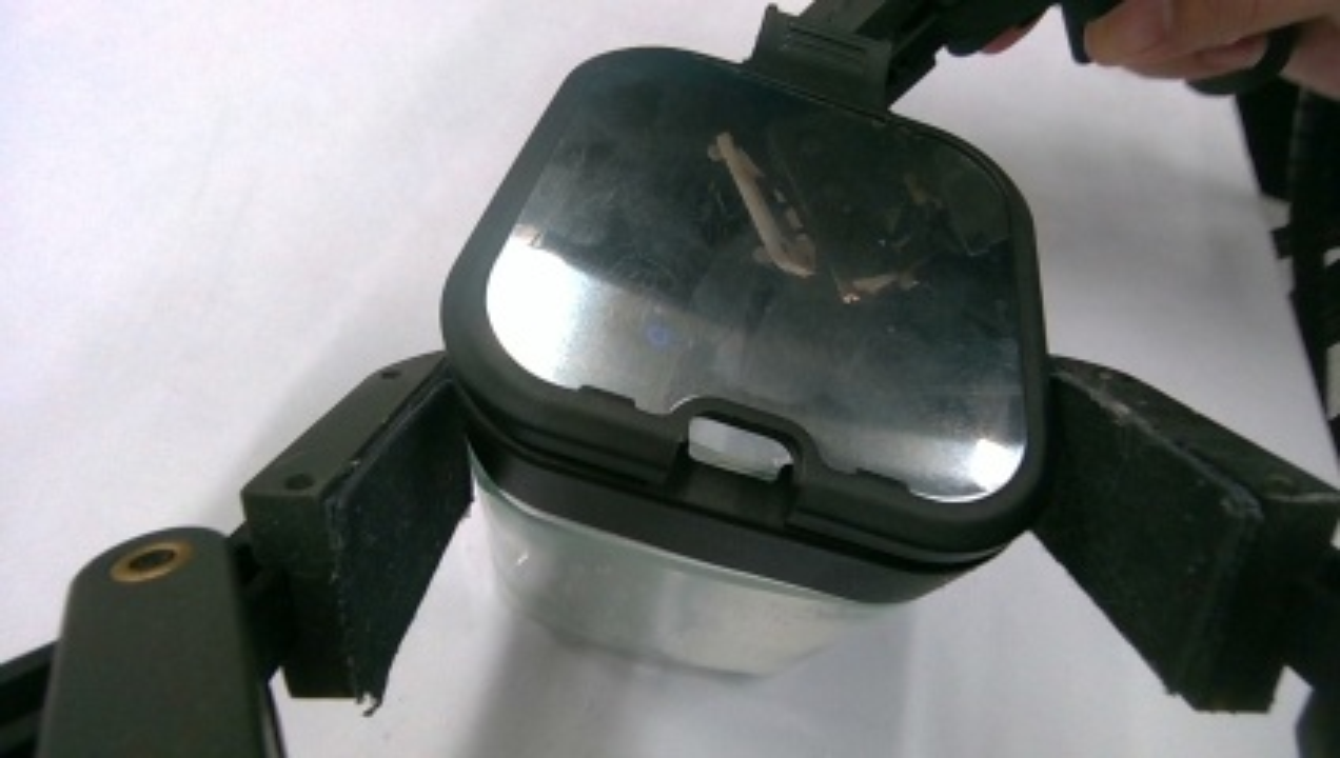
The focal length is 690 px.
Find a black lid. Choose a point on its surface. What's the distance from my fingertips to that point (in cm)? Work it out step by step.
Where the fingertips would meet: at (731, 391), depth ≈ 11.2 cm
Black lid: at (741, 279), depth ≈ 8.3 cm
Ahead = object depth − fingertip depth = 8.3 − 11.2 = -2.9 cm
Right of the fingertips ≈ -0.1 cm
Down from the fingertips ≈ -1.4 cm
Straight-line distance = √(ahead² + right² + down²) = √((-2.9)² + (-0.1)² + (-1.4)²) = 3.2 cm
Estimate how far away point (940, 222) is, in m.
0.092
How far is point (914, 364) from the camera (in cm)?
8.0
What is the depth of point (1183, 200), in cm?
25.4
